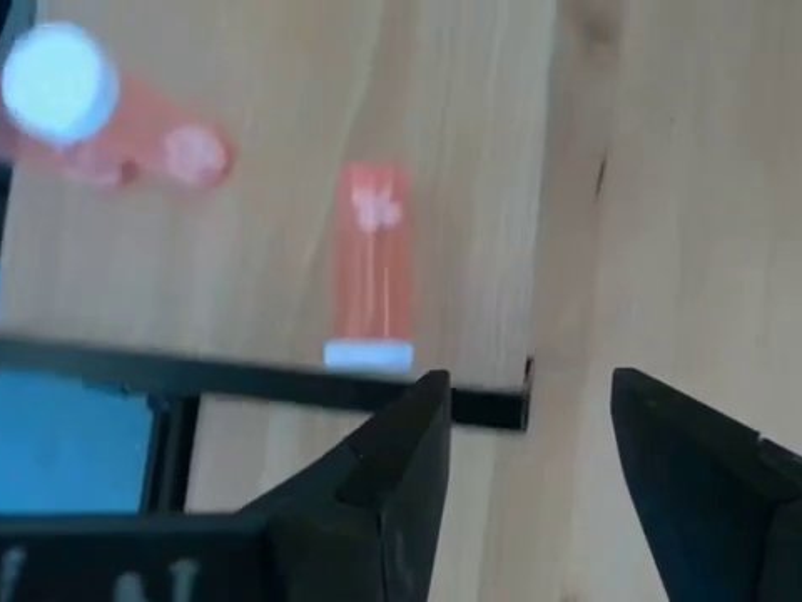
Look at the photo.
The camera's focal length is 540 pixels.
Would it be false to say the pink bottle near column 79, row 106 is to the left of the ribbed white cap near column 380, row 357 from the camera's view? No
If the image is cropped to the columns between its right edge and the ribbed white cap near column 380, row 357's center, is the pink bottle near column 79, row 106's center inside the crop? No
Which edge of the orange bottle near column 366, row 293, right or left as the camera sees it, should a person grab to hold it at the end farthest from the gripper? Left
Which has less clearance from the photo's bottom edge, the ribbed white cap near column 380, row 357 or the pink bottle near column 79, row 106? The ribbed white cap
